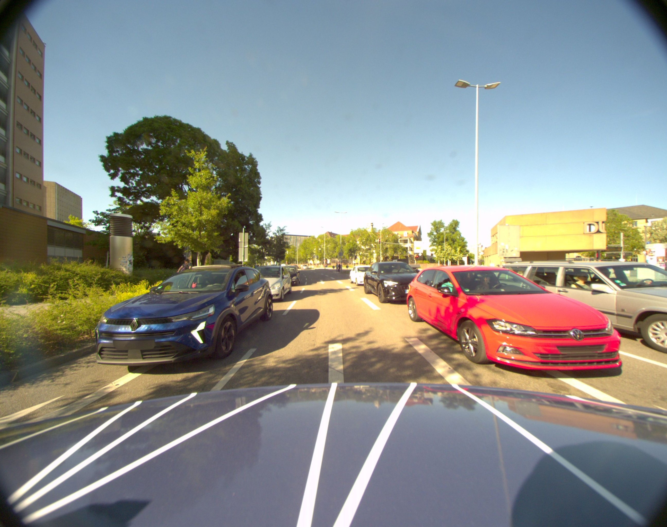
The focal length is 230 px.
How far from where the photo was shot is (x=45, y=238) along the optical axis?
1750 centimetres

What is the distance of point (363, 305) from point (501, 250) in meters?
7.86

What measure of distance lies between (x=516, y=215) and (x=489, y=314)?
113 feet

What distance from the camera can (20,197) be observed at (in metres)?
33.4

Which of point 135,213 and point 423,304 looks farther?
point 135,213

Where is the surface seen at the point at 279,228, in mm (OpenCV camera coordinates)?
(-7761, -5311, 32898)

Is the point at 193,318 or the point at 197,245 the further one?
the point at 197,245

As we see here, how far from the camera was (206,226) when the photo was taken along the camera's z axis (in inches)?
370

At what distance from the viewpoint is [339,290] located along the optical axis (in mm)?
15148

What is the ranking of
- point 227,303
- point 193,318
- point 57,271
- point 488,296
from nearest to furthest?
1. point 193,318
2. point 227,303
3. point 488,296
4. point 57,271

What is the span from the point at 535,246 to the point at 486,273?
106 feet

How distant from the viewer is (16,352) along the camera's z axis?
3.73m

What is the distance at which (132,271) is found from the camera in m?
13.6

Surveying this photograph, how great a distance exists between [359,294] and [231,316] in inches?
357

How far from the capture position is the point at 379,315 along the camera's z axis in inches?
294

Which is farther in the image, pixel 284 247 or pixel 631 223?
pixel 631 223

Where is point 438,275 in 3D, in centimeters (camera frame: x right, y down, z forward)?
(223, 20, 503)

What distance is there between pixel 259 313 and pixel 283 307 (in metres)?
3.59

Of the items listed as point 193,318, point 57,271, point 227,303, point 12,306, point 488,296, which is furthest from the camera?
point 57,271

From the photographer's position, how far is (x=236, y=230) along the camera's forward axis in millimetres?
27015

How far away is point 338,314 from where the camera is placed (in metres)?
7.79

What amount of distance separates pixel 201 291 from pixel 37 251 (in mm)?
21310

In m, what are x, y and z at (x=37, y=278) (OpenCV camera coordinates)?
(-12.06, 0.48, 9.50)
